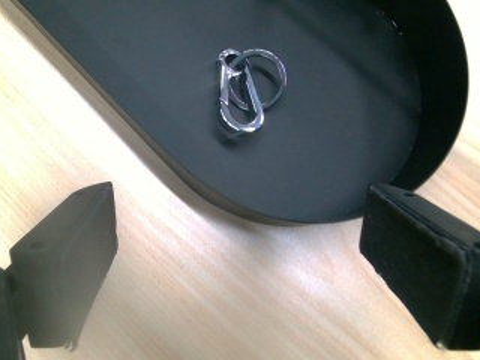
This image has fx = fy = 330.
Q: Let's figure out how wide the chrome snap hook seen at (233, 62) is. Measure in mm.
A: 32 mm
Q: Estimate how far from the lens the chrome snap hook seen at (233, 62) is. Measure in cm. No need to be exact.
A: 17 cm
